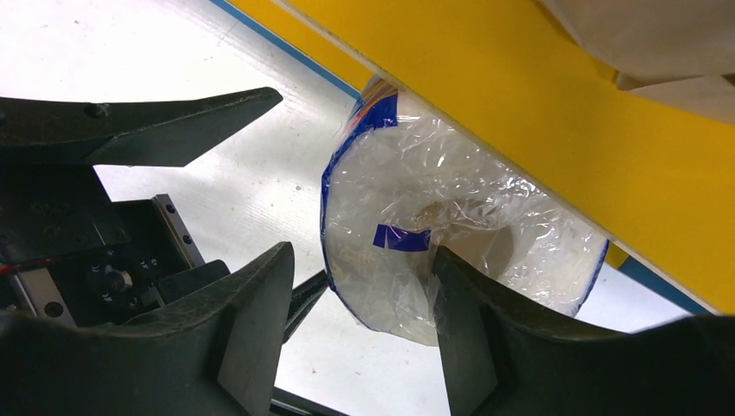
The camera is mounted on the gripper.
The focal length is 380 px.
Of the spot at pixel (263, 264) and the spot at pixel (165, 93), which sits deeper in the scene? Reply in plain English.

The spot at pixel (165, 93), it's more distant.

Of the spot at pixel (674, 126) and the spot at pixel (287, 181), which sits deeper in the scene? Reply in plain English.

The spot at pixel (287, 181), it's more distant.

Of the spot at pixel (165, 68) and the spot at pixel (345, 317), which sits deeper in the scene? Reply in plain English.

The spot at pixel (345, 317), it's more distant.

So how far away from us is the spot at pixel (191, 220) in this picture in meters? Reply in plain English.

0.377 m from the camera.

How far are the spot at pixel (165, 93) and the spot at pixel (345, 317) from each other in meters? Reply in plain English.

Somewhere around 0.287 m.

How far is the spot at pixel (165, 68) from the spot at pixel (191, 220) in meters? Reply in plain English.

Close to 0.145 m.

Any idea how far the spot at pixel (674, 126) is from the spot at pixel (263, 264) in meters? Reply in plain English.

Around 0.123 m, point to point.

